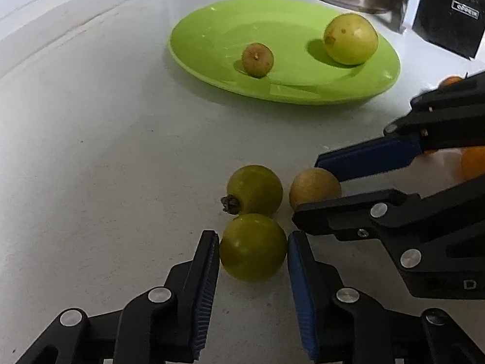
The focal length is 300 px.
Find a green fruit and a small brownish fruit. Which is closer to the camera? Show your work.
Green fruit: pixel (252, 251), depth ≈ 11.7 cm
Small brownish fruit: pixel (257, 59), depth ≈ 22.3 cm
Comparison: 11.7 < 22.3
Closer to the camera: green fruit
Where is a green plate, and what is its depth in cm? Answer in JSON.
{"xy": [208, 39], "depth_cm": 27.6}
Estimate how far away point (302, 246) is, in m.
0.108
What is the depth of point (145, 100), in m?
0.223
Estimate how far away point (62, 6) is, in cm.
29.2
